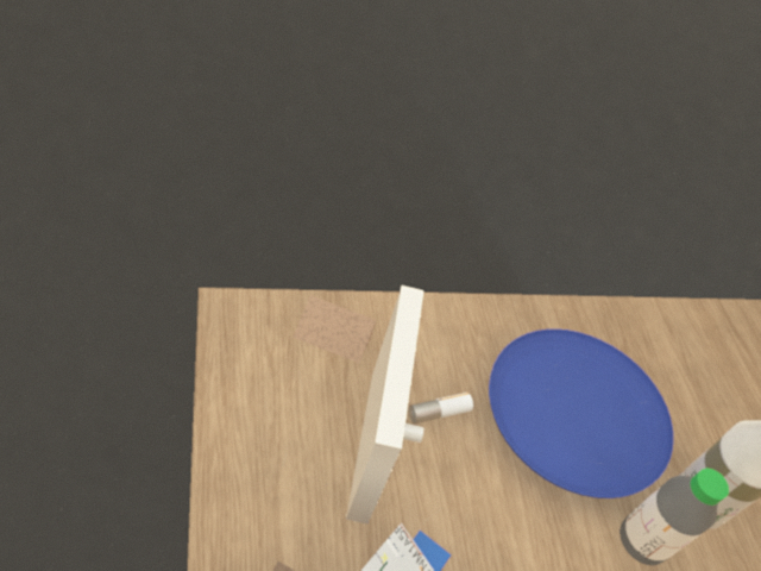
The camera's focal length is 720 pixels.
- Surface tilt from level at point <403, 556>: 33 deg
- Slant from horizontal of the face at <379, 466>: 90 deg
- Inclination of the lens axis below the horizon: 48 deg
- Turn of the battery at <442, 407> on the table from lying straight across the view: 20 deg
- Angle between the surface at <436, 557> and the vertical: 90 deg
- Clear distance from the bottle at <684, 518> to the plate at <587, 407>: 13 millimetres
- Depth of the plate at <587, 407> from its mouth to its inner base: 20 millimetres
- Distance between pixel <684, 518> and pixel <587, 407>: 195 millimetres
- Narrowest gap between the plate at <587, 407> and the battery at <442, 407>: 19 millimetres
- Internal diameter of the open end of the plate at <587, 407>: 216 millimetres
